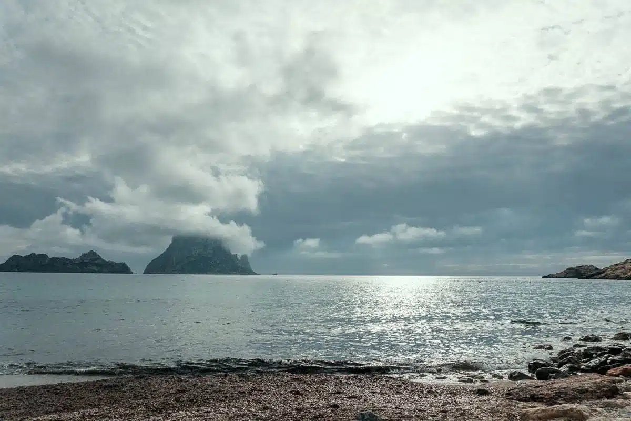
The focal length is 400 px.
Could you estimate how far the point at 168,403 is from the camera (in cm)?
1856

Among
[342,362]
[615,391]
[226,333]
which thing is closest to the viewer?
[615,391]

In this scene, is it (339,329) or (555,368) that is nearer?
(555,368)

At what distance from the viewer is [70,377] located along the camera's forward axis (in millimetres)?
25984

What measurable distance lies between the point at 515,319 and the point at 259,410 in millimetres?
53986

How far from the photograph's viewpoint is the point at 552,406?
16062 millimetres

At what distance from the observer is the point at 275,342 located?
1529 inches

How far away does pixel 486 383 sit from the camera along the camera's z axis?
2345 cm

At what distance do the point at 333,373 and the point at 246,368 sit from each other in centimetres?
623

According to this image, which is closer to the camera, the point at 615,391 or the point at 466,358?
the point at 615,391

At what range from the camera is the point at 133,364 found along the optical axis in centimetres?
2880

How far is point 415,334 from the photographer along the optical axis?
144 feet

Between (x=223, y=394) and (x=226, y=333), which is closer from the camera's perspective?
(x=223, y=394)

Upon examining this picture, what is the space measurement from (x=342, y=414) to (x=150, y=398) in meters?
10.1

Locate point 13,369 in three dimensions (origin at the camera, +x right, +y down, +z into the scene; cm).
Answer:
(-2121, 1117, 2806)

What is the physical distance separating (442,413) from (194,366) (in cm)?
1866

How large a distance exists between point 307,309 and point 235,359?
45417 millimetres

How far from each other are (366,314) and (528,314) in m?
27.2

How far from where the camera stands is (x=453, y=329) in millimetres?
48062

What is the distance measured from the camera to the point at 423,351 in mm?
34344

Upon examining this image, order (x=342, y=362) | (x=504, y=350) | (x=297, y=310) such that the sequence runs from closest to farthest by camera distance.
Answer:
1. (x=342, y=362)
2. (x=504, y=350)
3. (x=297, y=310)

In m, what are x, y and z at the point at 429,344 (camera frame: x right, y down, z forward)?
(10.73, 12.60, 37.50)

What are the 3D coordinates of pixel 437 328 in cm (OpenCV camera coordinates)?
(1510, 1458, 4938)
